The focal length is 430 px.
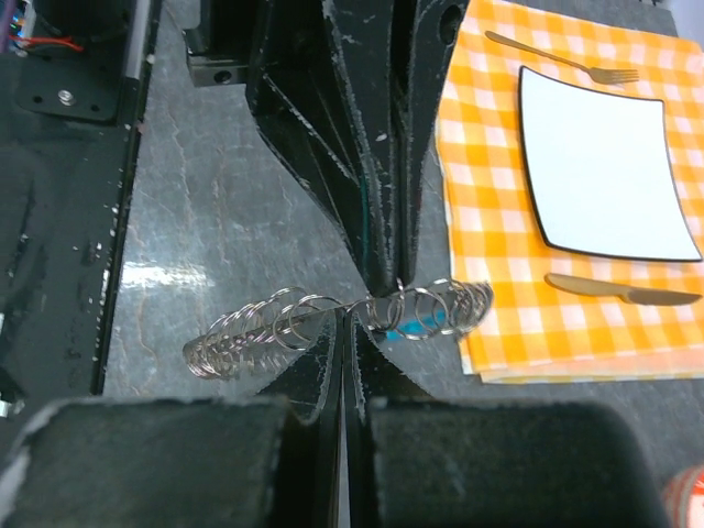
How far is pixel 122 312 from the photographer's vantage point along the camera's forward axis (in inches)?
12.55

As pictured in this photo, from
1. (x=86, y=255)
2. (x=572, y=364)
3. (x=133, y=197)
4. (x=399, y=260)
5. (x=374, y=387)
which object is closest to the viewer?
(x=374, y=387)

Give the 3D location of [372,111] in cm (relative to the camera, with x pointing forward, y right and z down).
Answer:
(11.3, 0.6, -4.0)

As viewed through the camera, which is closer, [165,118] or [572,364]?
[165,118]

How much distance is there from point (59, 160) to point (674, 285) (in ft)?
2.045

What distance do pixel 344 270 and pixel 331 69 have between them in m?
0.258

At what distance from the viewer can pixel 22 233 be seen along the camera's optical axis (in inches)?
12.26

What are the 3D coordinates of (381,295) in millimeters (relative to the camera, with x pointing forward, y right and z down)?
(143, 10, 10)

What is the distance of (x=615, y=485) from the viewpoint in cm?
3.0

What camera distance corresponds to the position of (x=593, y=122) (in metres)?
0.502

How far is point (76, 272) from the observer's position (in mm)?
316

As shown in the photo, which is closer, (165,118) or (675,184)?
(165,118)

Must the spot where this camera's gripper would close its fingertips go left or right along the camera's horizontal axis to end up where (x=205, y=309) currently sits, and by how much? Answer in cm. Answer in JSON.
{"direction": "left", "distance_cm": 11.2}

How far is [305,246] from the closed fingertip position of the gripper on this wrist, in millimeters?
231

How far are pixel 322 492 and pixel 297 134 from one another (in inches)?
4.78

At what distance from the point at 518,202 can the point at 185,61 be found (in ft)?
1.159

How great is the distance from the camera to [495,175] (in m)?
0.449

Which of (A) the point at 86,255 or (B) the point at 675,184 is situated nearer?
(A) the point at 86,255

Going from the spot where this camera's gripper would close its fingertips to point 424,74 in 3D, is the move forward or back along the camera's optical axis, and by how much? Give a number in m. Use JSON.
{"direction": "back", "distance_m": 0.034}

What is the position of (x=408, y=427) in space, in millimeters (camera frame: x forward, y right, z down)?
(33, 4, 12)

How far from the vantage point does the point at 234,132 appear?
38.6 cm

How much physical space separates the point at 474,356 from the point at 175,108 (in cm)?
34.4

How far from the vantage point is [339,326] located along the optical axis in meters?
0.133

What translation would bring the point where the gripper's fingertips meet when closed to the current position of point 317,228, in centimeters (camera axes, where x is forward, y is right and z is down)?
(23.3, -2.7, -5.3)

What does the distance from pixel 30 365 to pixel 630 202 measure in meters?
0.588

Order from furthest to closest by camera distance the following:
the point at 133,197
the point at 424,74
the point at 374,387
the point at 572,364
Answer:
the point at 572,364 > the point at 133,197 > the point at 424,74 > the point at 374,387

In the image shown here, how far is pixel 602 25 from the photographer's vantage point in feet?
1.898
